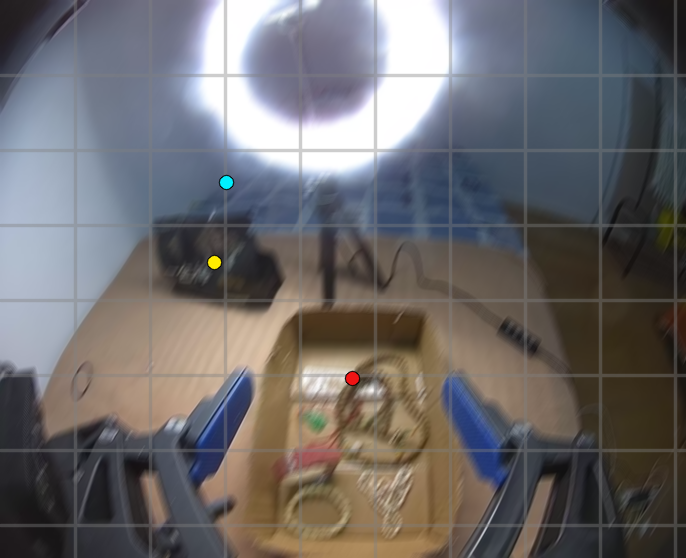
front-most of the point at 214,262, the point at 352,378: The point at 352,378.
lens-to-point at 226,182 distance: 935 mm.
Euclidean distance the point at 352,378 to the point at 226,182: 992 mm.
